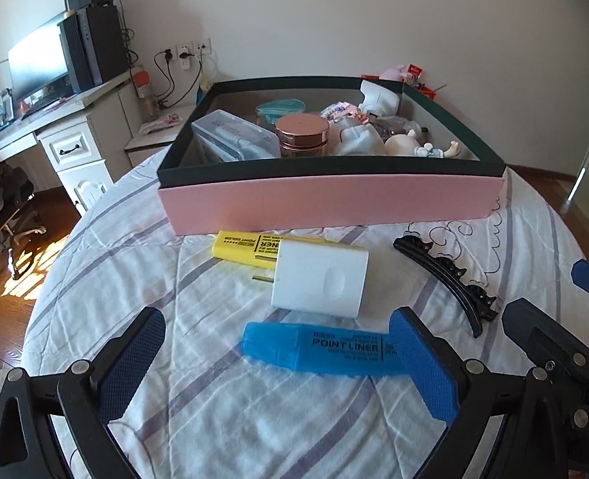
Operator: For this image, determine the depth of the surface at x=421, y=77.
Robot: About 114.9 cm
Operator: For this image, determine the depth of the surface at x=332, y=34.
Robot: About 99.1 cm
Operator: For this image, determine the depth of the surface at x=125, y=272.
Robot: About 16.7 cm
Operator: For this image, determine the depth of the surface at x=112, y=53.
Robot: About 74.8 cm
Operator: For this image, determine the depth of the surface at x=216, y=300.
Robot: About 15.8 cm
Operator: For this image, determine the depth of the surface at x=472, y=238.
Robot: About 19.1 cm
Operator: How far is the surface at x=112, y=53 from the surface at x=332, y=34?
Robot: About 100.4 cm
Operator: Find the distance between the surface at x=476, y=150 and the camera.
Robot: About 20.7 cm
